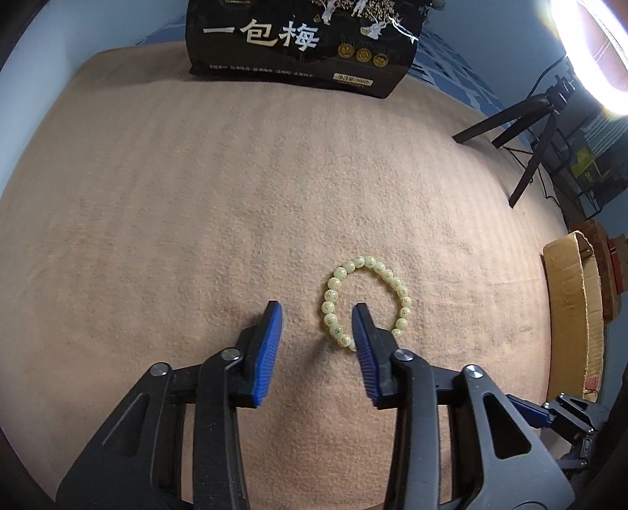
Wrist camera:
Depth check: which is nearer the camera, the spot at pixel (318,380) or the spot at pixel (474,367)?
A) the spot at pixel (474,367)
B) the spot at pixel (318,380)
A

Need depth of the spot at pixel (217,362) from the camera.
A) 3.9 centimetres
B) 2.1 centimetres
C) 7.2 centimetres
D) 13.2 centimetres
C

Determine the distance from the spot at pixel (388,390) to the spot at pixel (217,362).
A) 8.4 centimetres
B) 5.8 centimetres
B

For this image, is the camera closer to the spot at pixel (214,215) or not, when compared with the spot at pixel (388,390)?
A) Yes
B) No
B

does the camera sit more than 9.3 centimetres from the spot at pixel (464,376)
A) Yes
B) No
B

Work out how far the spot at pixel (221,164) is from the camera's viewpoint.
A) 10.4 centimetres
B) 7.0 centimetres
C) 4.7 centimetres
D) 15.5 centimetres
D

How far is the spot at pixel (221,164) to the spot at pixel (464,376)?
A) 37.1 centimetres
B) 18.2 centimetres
B

